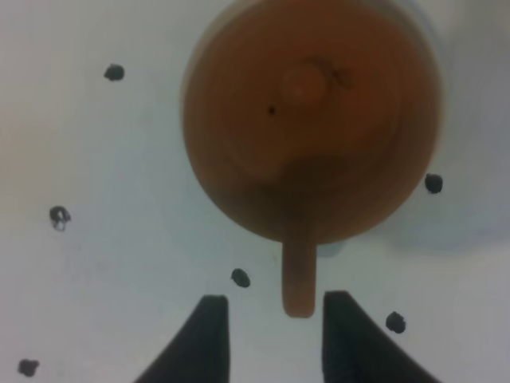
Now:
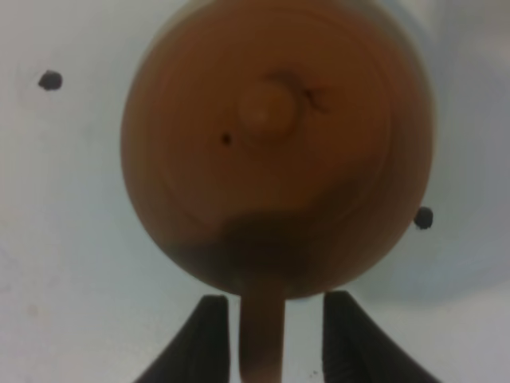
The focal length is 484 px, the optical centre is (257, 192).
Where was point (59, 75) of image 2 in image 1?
[121, 68]
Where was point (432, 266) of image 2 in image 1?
[441, 226]
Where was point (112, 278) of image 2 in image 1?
[168, 238]
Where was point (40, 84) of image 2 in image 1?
[105, 75]
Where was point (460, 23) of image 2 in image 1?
[465, 15]
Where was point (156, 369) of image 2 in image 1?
on the gripper
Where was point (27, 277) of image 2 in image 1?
[96, 238]
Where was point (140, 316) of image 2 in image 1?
[191, 270]
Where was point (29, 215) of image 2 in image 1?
[97, 186]
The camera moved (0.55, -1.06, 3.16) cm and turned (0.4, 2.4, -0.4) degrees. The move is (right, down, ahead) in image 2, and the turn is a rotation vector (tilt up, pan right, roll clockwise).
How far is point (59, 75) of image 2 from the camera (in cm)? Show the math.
Same point in image 1: (121, 68)
Lens distortion: small
With the camera's turn undone = (121, 68) rotated by (-0.4, -2.4, 0.4) degrees = (100, 69)
Shift in x = 100 - 59 = 41 px
Pixels from centre = 100 - 257 = -157 px
Depth = (focal length * move right - pixels from centre * move ahead) / shift = (484 * 0.55 - (-157) * 3.16) / 41 = (266.2 - (-496.12)) / 41 = 762.32 / 41 = 18.6 cm
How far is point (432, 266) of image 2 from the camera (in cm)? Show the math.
Same point in image 1: (441, 226)
Lens distortion: small
With the camera's turn undone = (441, 226) rotated by (-0.4, -2.4, 0.4) degrees = (418, 230)
Shift in y = 230 - 266 = -36 px
Pixels from centre = 230 - 192 = 38 px
Depth = (focal length * move down - pixels from centre * move ahead) / shift = (484 * (-1.06) - 38 * 3.16) / (-36) = (-513.04 - 120.08) / (-36) = -633.12 / (-36) = 17.6 cm
